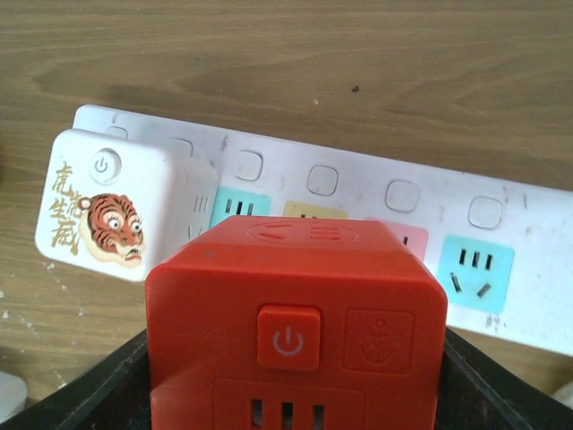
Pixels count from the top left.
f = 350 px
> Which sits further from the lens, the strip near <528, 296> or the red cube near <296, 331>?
The strip.
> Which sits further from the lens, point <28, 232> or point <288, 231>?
Point <28, 232>.
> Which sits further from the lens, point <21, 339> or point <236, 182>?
Point <21, 339>.
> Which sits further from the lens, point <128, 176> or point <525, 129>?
Point <525, 129>.
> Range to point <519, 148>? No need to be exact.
8 inches.
